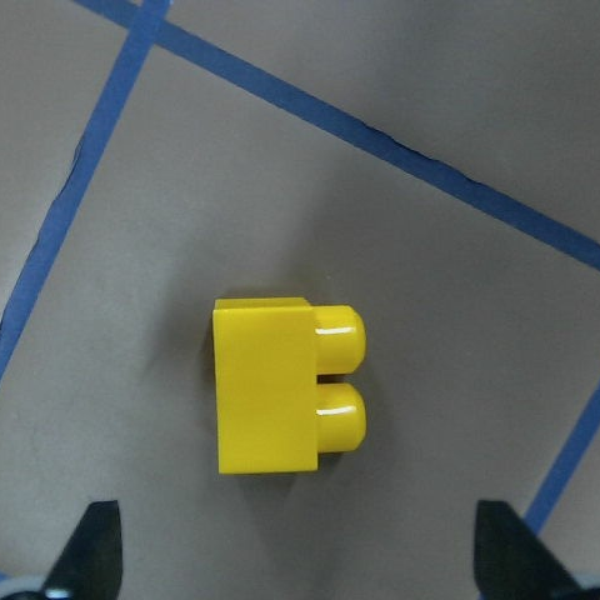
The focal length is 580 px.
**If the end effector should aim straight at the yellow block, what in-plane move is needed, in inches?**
The offset is 0.2 inches to the left and 0.4 inches up.

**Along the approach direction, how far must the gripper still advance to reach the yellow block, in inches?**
Approx. 2.1 inches.

